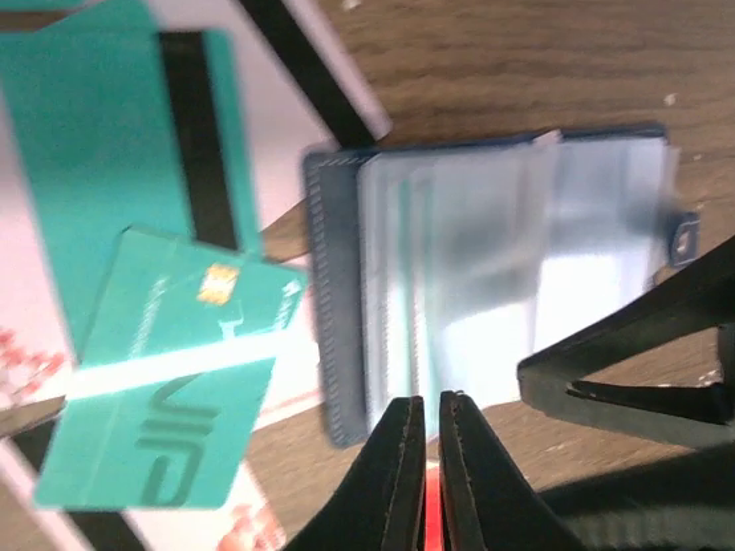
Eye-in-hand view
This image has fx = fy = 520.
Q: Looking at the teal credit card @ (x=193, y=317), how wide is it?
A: Approximately 0.054 metres.
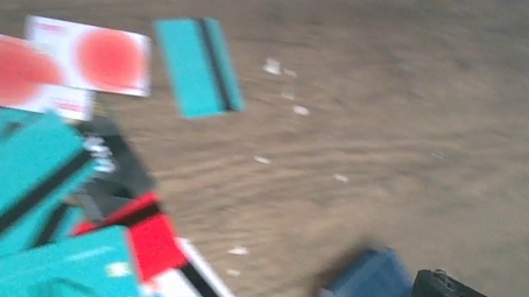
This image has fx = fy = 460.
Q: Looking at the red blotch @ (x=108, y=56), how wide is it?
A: Approximately 0.050 metres.
